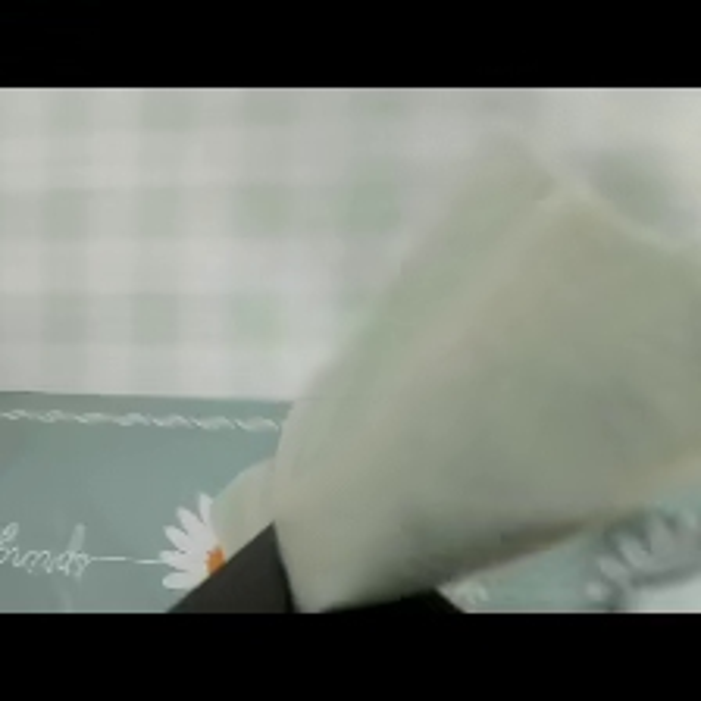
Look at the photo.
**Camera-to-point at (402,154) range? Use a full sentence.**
Along the camera's viewing axis, the point at (402,154) is 0.48m out.

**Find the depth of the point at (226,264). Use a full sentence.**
The image puts the point at (226,264) at a depth of 0.53m.

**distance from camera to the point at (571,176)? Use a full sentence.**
Seen from the camera, the point at (571,176) lies at a depth of 0.45m.

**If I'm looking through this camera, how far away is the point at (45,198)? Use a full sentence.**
The point at (45,198) lies at roughly 0.57m from the camera.

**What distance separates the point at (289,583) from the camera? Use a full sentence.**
The image puts the point at (289,583) at a depth of 0.16m.

